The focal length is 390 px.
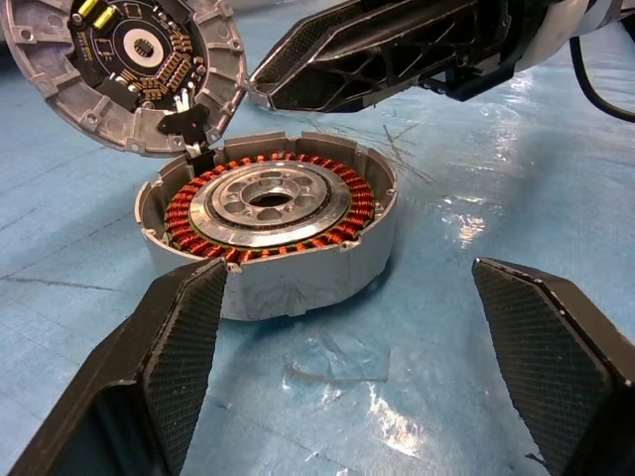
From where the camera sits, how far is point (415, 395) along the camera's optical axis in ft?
0.366

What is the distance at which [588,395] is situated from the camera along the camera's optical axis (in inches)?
2.44

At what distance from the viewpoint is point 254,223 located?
0.132m

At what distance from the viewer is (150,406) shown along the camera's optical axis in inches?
2.38

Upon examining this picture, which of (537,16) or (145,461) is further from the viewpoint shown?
(537,16)

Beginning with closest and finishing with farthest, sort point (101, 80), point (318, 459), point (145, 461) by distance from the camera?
point (145, 461) < point (318, 459) < point (101, 80)

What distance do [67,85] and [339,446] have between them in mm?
151

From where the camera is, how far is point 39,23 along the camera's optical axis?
0.432 ft

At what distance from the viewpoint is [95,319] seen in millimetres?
138

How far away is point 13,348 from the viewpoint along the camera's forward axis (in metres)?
0.129

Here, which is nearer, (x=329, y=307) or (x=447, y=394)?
(x=447, y=394)

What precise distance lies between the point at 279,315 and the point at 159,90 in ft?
0.356

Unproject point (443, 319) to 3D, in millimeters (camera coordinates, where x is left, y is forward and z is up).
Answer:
(-42, 133, -26)

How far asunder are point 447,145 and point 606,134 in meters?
0.105

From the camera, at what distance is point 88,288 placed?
151mm

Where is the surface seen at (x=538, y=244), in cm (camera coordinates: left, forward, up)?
(-9.2, 16.3, 0.0)

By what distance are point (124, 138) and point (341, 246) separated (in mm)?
98

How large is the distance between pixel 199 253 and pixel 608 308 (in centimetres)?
14.1

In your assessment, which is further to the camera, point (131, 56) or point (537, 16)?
point (131, 56)

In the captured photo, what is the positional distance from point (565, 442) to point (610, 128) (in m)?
0.263

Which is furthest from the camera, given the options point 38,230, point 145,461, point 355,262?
point 38,230

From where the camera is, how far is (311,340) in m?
0.127

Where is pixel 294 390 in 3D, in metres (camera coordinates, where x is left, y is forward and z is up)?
(0.007, 0.114, -0.043)
